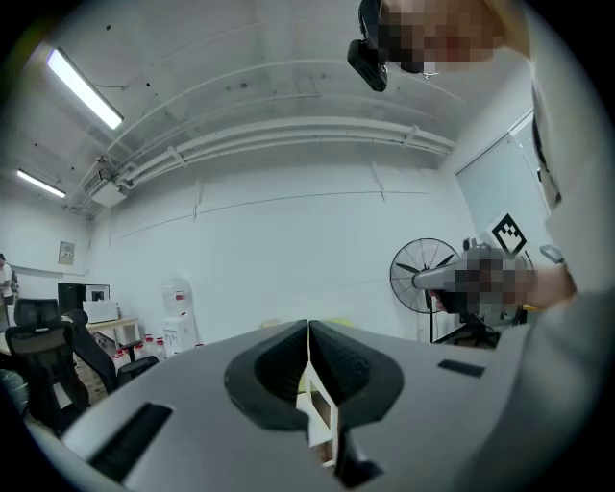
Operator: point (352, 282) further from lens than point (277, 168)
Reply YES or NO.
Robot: NO.
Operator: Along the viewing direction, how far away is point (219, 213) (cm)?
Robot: Around 175cm.
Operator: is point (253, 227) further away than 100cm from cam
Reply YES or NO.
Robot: YES.
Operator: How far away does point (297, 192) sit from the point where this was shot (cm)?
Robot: Around 180cm.
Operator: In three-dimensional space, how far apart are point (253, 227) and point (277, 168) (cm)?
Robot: Around 92cm.
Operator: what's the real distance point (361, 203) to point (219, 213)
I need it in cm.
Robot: Around 188cm.
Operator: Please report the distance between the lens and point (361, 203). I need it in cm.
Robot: Around 177cm.
